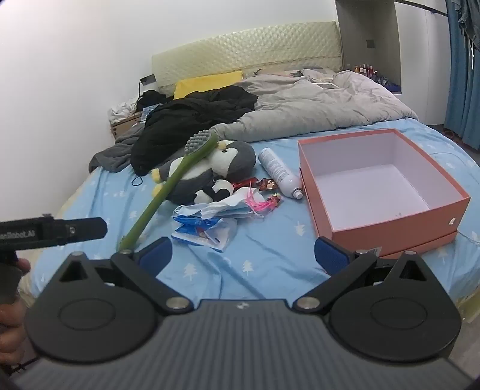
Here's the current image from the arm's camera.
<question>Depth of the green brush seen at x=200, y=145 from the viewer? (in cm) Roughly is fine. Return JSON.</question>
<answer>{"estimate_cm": 62}</answer>
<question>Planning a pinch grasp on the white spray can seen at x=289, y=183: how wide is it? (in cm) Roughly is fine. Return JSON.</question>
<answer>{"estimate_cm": 5}</answer>
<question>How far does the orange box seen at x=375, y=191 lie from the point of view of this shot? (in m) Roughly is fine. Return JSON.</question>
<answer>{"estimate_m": 0.51}</answer>
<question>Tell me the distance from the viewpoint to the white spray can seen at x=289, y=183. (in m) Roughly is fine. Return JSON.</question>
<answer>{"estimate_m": 0.55}</answer>
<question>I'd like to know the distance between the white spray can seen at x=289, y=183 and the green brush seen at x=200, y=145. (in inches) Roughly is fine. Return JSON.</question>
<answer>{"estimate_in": 11}</answer>
